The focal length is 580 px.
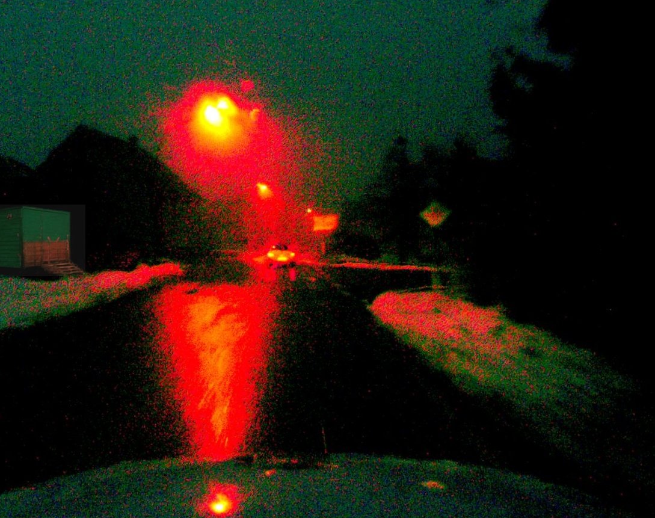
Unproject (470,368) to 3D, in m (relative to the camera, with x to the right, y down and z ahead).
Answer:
(1.61, 1.22, 6.89)

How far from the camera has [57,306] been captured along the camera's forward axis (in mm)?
12981

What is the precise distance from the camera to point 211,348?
8159mm

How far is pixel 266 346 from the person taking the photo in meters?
8.29

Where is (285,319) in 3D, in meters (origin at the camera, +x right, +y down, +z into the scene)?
(-0.81, 1.12, 11.04)

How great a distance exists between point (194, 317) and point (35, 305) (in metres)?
4.56

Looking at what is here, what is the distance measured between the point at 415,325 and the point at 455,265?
10.5ft

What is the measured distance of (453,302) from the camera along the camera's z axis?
37.6 feet

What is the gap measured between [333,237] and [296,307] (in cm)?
5492

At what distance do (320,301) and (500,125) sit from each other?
5295 cm

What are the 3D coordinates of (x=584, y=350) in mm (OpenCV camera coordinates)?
(2878, 1001, 6911)

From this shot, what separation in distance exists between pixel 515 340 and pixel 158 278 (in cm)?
1619

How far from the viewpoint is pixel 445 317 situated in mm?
10376

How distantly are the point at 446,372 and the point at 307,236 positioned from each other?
61840 mm

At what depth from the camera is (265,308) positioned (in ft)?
43.0

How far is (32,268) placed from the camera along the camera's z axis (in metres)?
23.1

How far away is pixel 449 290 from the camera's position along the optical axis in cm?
1367

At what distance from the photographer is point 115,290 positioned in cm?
1708
